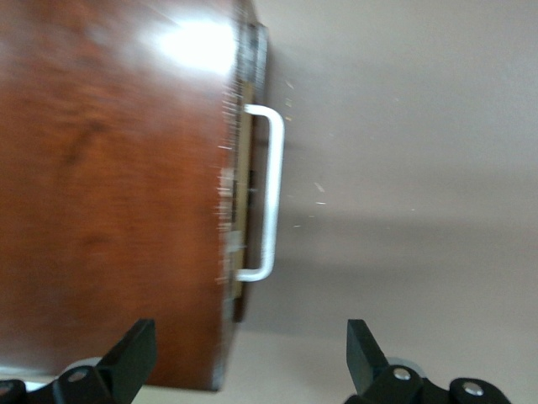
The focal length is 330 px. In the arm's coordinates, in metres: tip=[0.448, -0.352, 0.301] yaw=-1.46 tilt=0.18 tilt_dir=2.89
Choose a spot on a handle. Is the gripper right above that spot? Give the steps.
Handle: pixel (271, 194)
Going straight down, the gripper lands at: (272, 223)
Error right in the image ≈ -0.001 m
Error up in the image ≈ 0.028 m
Image right, in the arm's axes = (cos(yaw), sin(yaw)) = (cos(-1.46), sin(-1.46)) = (0.111, -0.994)
Image up, in the arm's axes = (-sin(yaw), cos(yaw)) = (0.994, 0.111)
Move = error right × image right + error up × image up = -0.001 × (0.111, -0.994) + 0.028 × (0.994, 0.111) = (0.028, 0.004) m
Target = tip + move = (0.448, -0.352) + (0.028, 0.004) = (0.476, -0.348) m
Length of the move = √(0.028² + 0.004²) = 0.028 m
Lined up (within 0.02 m)? 0.028 ≥ 0.02, so no
